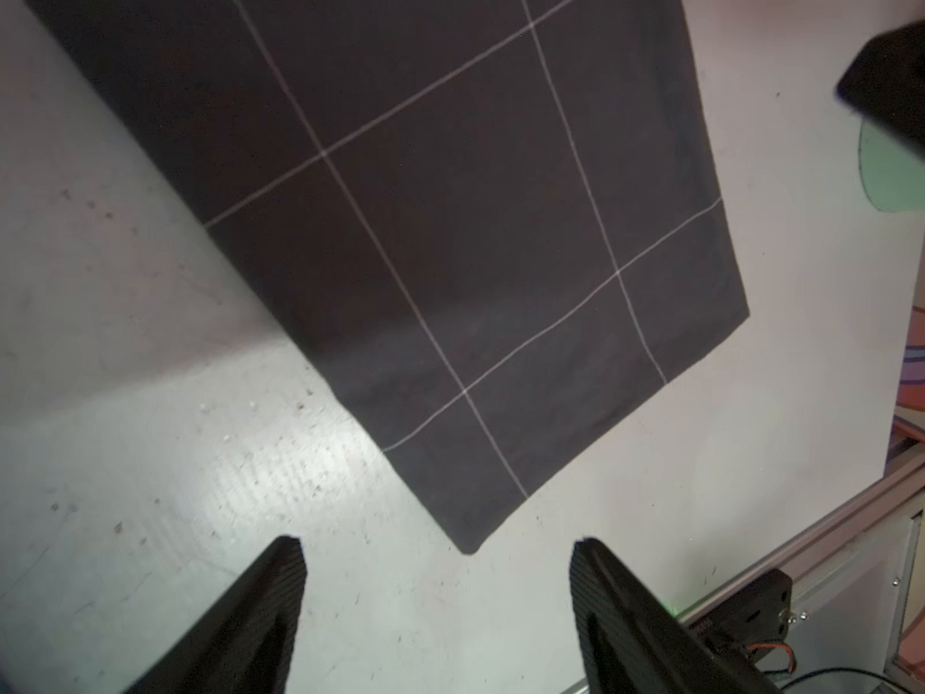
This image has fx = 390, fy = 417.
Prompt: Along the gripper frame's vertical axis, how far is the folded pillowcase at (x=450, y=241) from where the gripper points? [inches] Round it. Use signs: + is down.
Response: -2

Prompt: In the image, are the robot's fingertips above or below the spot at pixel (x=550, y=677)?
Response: Above.

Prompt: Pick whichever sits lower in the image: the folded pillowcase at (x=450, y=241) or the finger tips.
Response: The finger tips.

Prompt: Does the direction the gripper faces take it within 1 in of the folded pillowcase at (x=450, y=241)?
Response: Nope.

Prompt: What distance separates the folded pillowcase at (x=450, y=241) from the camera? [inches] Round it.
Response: 6

